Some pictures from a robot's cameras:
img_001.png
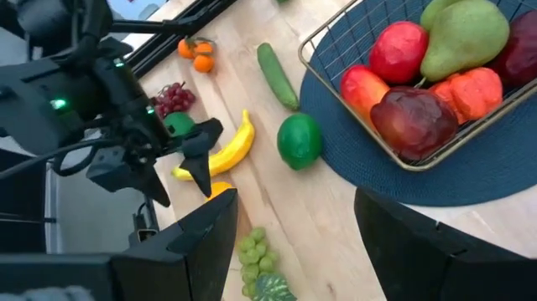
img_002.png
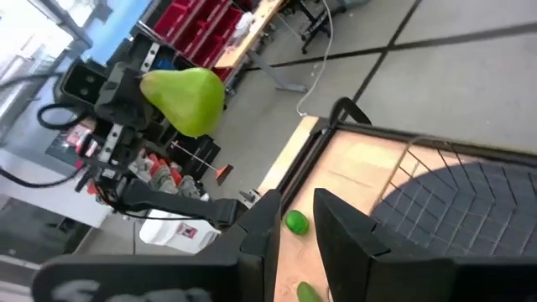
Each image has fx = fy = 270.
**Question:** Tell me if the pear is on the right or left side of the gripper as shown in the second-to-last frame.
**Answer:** right

